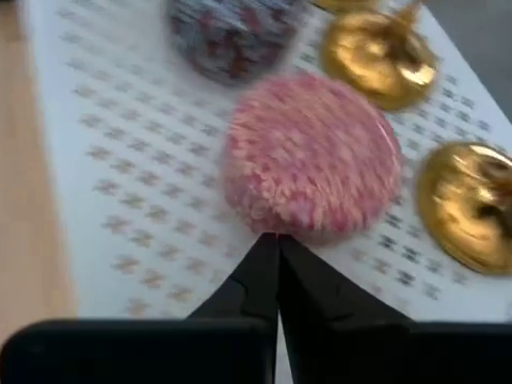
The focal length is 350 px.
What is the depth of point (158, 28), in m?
0.169
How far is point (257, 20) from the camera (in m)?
0.143
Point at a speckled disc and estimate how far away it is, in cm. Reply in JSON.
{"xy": [239, 31], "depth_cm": 14.1}
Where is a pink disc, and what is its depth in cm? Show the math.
Location: (313, 155)
Edges: (226, 139), (398, 177)
Size in pixels = sqrt((398 - 226)**2 + (177 - 139)**2) = 176 px
Actual size ~ 6.2 cm
Distance = focal length * actual size / size in pixels = 350 * 6.2 / 176 = 12.3 cm
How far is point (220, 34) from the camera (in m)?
0.143
